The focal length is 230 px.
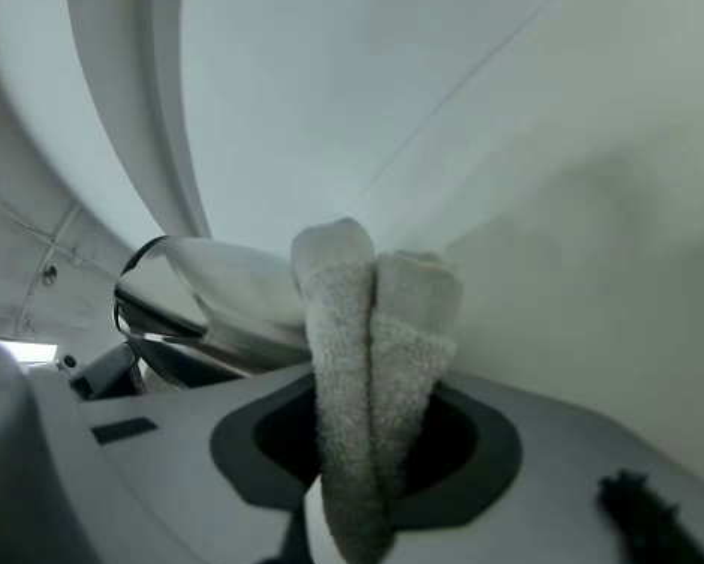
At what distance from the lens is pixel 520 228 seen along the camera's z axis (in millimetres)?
106

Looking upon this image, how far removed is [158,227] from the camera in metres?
0.842

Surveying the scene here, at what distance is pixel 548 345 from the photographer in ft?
0.252

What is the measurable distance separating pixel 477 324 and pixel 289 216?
29.55 inches

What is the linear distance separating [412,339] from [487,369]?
0.193 ft

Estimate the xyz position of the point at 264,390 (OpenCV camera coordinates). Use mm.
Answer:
(-31, 40, 78)

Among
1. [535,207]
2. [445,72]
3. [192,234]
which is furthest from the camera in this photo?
[192,234]

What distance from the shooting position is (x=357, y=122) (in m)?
0.372

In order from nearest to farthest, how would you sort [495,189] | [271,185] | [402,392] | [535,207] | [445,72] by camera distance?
[402,392]
[535,207]
[495,189]
[445,72]
[271,185]

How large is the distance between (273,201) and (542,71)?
74.5cm

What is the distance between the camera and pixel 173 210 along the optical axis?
0.885 metres

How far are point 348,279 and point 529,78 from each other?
230mm

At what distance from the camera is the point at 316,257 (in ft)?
0.303

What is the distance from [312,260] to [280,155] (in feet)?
1.768

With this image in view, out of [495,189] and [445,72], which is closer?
[495,189]

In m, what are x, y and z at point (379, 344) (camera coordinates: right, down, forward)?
(0.010, 0.022, 0.080)

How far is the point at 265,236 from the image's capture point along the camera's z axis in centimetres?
96.9

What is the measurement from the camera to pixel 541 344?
0.080 meters

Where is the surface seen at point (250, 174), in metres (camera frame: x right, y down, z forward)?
(-0.310, -0.312, 0.605)

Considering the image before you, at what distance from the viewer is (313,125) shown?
0.401 meters

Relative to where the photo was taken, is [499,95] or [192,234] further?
[192,234]

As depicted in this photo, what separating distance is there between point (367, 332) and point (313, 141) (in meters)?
0.495
